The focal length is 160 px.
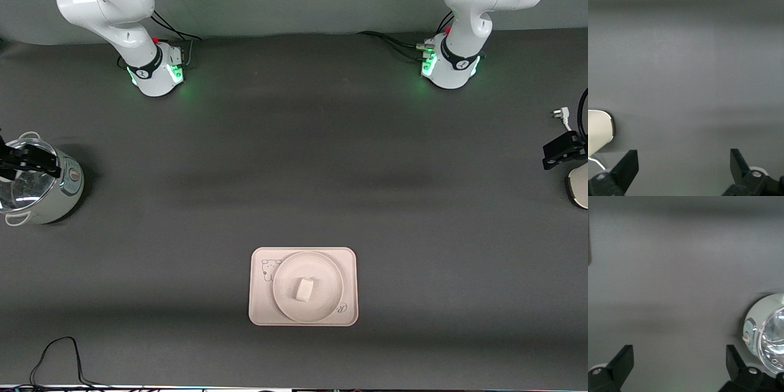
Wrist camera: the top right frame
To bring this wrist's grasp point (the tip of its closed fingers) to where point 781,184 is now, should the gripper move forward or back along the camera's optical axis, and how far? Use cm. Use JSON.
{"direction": "back", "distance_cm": 7.2}

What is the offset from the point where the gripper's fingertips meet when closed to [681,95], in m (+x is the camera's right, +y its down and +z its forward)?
(-0.014, -0.074, 0.437)

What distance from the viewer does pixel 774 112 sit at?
22.99 inches

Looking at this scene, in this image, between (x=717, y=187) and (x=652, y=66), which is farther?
(x=717, y=187)

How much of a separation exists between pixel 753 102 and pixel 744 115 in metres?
0.058

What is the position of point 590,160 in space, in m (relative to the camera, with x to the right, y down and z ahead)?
(-0.400, 0.262, 0.680)

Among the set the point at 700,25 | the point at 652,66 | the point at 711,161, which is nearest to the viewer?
the point at 700,25

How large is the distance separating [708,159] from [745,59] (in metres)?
0.416

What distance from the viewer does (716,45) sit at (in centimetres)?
56.0

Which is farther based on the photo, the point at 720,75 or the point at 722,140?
the point at 722,140

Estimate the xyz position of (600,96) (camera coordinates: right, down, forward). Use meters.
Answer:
(-0.328, -0.005, 0.627)

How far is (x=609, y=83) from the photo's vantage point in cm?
61.5

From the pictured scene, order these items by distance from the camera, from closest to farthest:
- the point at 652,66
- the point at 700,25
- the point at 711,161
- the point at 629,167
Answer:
1. the point at 629,167
2. the point at 700,25
3. the point at 652,66
4. the point at 711,161

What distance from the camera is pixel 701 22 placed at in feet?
1.809

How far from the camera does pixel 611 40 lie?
1.926ft

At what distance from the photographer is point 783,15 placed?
0.526 meters

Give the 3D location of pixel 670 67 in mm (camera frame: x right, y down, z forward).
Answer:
(-57, -110, 587)

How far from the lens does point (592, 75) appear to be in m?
0.615

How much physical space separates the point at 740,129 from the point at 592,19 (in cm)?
67.5

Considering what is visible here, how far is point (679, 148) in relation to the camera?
0.638 m

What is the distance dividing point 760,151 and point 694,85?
1.229ft

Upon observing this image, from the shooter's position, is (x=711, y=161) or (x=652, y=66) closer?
(x=652, y=66)

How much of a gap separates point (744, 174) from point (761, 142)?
573 mm

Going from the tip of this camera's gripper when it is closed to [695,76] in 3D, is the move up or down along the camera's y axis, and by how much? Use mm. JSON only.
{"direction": "up", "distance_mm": 145}

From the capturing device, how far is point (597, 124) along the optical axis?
0.547 metres

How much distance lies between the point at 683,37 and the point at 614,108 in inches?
14.90

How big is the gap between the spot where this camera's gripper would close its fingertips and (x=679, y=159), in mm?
518
